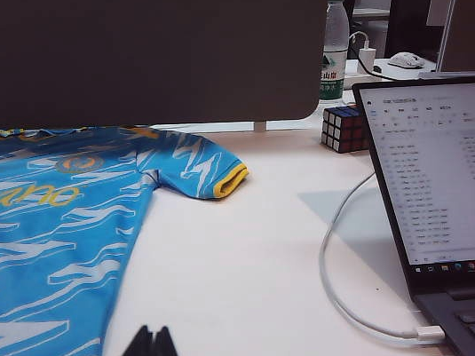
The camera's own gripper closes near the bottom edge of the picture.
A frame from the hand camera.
Q: Exercise: find the lateral displacement from the fingertips to the open laptop seen at (431, 178). Round it. Don't use digits.
A: Right twenty-two centimetres.
Q: Lateral shift needed to align the end effector with the jersey seen at (13, 232)? Round it. Don't use digits.
A: Left twenty centimetres.
Q: How far forward of the tool tip is the open laptop seen at (431, 178), along the tool axis? Round it. Don't use digits.
A: Twenty-six centimetres.
